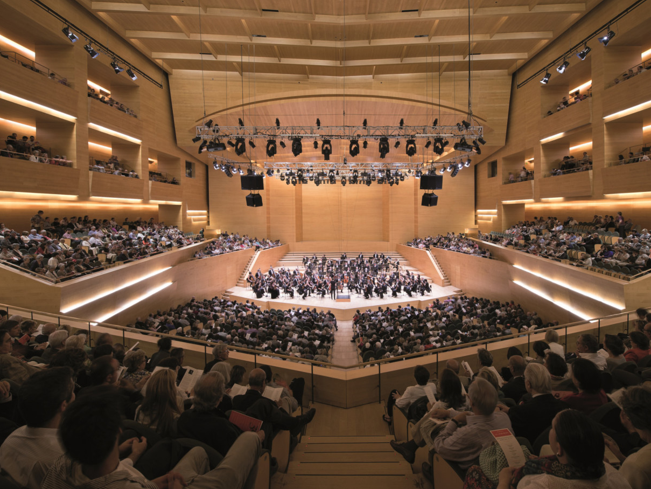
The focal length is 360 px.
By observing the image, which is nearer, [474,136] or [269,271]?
[474,136]

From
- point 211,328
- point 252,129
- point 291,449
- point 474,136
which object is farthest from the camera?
point 252,129

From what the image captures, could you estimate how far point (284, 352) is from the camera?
8138 mm

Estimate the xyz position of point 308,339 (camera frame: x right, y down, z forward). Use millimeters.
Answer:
(-413, 2429, 9165)

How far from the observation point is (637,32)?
36.9ft

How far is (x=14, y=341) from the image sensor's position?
489 cm

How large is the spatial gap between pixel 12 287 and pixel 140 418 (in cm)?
835

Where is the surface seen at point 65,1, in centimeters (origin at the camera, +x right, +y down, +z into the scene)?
(-901, -842, 1277)

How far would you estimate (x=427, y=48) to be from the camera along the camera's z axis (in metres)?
15.6

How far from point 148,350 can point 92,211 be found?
12.3 meters

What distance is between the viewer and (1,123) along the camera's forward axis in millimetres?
12791

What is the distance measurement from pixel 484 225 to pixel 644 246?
48.6ft

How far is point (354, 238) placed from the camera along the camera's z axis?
28.1 meters

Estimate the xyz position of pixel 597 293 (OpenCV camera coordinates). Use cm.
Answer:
(731, 131, 927)

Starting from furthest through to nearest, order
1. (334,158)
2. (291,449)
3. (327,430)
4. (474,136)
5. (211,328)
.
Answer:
1. (334,158)
2. (474,136)
3. (211,328)
4. (327,430)
5. (291,449)

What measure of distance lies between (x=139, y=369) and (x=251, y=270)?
17.4 meters

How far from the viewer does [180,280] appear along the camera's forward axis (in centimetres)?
1516

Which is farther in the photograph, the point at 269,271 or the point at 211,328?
the point at 269,271

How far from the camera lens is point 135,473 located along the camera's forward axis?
1545 millimetres

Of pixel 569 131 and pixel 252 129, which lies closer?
pixel 569 131

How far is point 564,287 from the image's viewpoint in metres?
10.8

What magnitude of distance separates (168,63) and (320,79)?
7.70m

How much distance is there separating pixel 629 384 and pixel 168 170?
74.1ft
